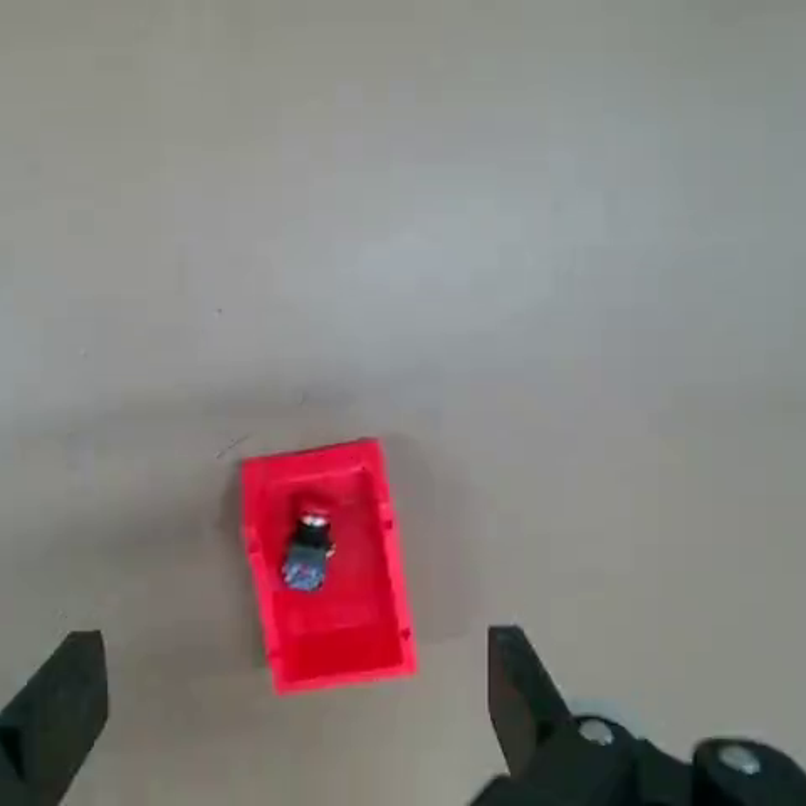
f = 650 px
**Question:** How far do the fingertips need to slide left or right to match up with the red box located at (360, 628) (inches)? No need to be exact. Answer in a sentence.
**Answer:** To be in line with the red box, the fingertips should slide 1 inch to the right.

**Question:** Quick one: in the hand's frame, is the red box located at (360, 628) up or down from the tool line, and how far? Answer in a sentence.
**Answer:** The up/down move of the end effector in its own frame that lines it up with the red box located at (360, 628) is 7.3 inches down.

